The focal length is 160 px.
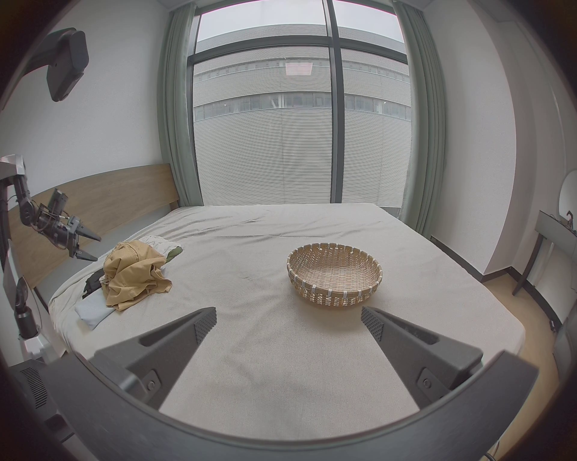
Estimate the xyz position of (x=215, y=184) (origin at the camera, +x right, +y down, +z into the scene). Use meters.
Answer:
(-0.747, -0.478, 1.476)

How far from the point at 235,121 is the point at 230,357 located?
1679 millimetres

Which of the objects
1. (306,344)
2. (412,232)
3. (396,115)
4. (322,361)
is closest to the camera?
(322,361)

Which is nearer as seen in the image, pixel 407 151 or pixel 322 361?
pixel 322 361

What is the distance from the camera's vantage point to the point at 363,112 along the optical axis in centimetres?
107.7

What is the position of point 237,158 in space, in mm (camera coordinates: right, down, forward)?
(-486, -705, 1385)

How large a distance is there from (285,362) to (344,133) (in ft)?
4.91

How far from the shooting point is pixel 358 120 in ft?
3.64

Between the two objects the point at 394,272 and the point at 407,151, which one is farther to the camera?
the point at 407,151

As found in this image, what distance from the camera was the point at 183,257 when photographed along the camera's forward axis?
62.4 centimetres

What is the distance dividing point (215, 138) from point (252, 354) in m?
1.69

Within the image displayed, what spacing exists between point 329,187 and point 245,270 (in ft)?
4.03

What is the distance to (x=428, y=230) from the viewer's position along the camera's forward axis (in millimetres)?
1238

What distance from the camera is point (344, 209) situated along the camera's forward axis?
1.17 metres

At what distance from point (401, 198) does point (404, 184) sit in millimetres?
142

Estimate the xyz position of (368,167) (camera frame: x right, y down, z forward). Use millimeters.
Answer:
(737, -583, 1261)

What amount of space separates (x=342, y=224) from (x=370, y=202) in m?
0.72

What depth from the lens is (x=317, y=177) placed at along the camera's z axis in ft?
4.74

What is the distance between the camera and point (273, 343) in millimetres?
296

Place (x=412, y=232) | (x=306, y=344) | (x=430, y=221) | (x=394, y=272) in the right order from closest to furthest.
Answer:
(x=306, y=344), (x=394, y=272), (x=412, y=232), (x=430, y=221)

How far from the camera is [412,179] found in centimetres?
115.5

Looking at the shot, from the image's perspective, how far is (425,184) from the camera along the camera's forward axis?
1.15 meters

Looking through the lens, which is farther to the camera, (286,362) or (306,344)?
(306,344)
